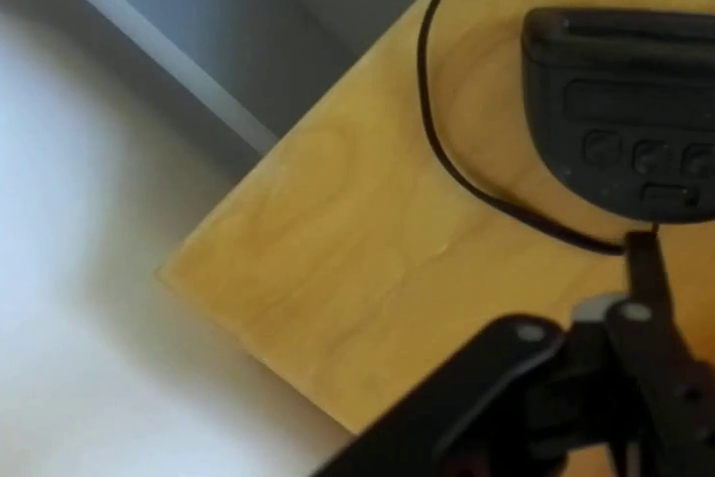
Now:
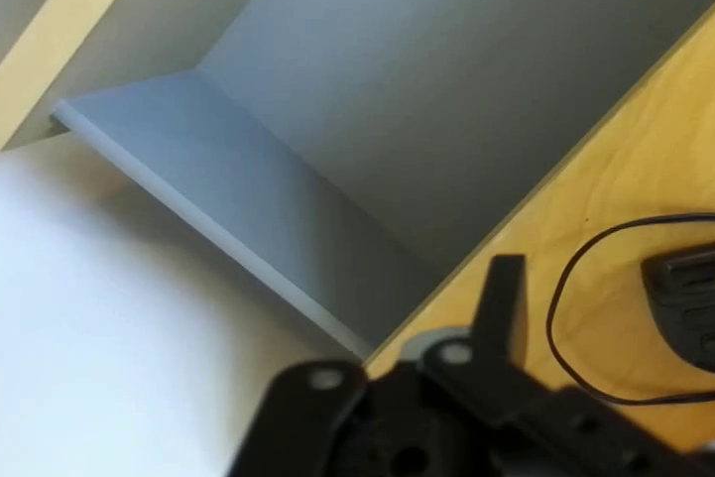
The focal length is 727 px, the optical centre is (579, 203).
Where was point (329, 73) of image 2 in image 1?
out of view
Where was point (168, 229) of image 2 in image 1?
[41, 5]
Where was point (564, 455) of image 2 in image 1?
on the gripper
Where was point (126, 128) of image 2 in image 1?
out of view
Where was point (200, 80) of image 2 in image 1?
out of view
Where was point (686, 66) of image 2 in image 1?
out of view
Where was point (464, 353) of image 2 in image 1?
on the gripper
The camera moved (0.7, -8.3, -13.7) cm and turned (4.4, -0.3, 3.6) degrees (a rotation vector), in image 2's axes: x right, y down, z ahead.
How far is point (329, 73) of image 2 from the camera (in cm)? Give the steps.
Same point in image 1: out of view, so can't triangulate
Depth ≈ 58.3 cm
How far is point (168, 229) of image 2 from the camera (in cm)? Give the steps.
Same point in image 1: (41, 5)
Lens distortion: small
Without the rotation = (41, 5) rotated by (-4.4, 0.3, -3.6) degrees = (46, 98)
Disparity in y = 98 - 229 = -131 px
Pixels from centre = 98 - 203 = -105 px
Depth = (focal length * move down - pixels from centre * move ahead) / disparity = (727 * (-8.3) - (-105) * (-13.7)) / (-131) = (-6034.1 - 1438.5) / (-131) = -7472.6 / (-131) = 57.0 cm
